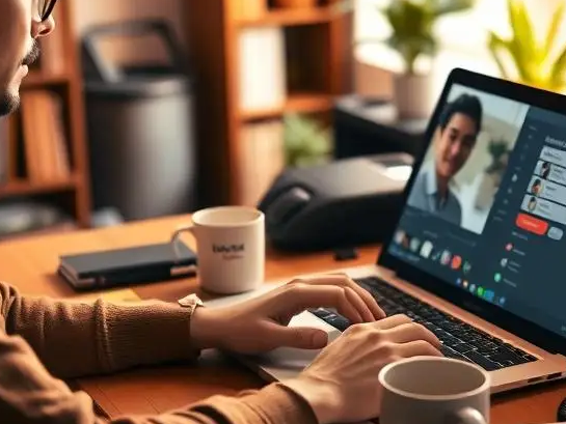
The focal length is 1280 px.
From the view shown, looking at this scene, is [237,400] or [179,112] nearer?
[237,400]

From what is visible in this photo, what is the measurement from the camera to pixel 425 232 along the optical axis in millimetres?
1611

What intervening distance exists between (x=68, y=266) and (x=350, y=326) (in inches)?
19.6

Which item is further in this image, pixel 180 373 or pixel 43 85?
pixel 43 85

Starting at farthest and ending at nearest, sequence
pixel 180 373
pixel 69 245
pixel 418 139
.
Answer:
pixel 418 139 → pixel 69 245 → pixel 180 373

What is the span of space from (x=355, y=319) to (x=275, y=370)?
0.41ft

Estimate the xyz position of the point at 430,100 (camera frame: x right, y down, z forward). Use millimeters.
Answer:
(350, -267, 3048)

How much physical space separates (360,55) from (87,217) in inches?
36.5

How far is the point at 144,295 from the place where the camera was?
166 centimetres

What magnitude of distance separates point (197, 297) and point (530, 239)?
16.8 inches

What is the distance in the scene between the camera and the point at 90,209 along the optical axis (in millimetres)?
3753

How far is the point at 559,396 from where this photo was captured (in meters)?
1.29

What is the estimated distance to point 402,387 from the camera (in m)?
1.15

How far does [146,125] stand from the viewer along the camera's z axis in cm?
361

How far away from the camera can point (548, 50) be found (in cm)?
220

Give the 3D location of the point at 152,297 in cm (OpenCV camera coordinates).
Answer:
(-17, 11, 165)

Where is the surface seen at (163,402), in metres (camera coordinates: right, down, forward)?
(-0.12, 0.20, 1.32)

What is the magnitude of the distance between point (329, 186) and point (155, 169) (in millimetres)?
1873

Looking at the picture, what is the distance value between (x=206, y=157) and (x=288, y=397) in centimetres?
282

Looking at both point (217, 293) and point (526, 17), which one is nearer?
point (217, 293)

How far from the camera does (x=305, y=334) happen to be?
4.49 feet

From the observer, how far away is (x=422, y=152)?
167 centimetres

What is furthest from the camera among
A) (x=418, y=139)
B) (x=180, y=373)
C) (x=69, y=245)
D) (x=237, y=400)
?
(x=418, y=139)
